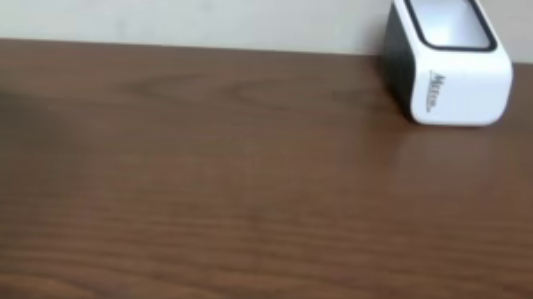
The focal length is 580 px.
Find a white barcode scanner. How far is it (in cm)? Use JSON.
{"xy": [445, 54], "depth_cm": 47.8}
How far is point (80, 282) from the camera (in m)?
0.32
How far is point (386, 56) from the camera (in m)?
0.57
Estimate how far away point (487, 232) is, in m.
0.38
